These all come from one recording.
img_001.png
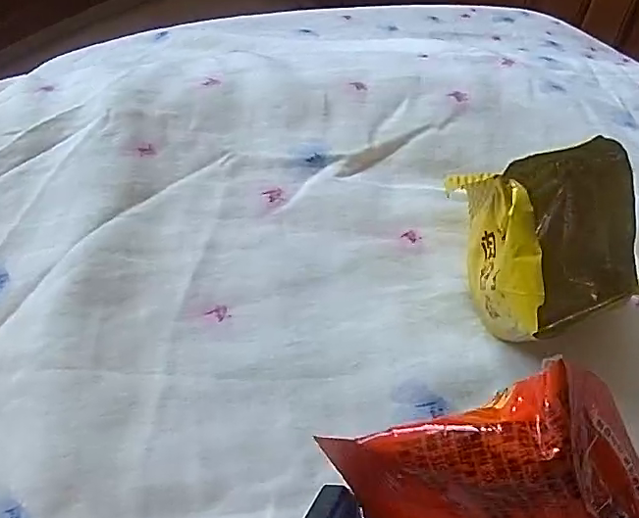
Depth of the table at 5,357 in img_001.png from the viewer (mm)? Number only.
163
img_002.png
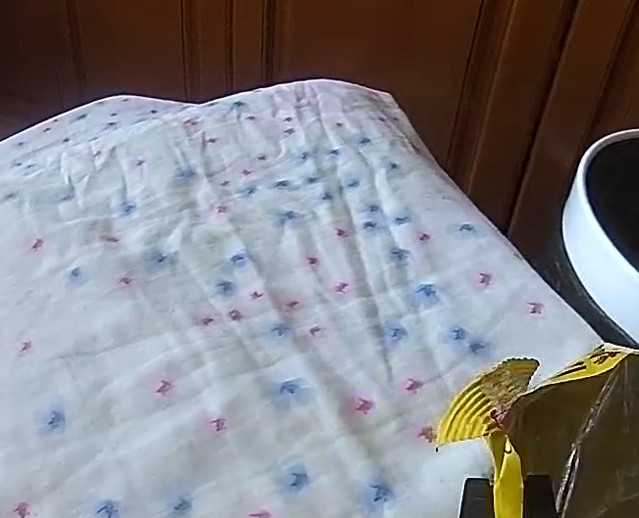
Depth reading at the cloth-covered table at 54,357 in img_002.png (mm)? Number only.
249
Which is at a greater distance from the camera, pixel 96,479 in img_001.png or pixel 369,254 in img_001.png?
pixel 369,254 in img_001.png
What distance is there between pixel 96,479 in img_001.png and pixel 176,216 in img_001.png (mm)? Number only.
87
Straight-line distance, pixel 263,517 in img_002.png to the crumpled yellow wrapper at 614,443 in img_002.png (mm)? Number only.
126
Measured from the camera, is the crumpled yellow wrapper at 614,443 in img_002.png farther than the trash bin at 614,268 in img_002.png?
Nope.
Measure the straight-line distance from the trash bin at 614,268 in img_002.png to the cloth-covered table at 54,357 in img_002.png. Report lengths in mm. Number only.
246
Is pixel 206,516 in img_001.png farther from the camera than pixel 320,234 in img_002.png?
Nope.
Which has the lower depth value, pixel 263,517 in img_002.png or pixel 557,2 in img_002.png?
pixel 263,517 in img_002.png
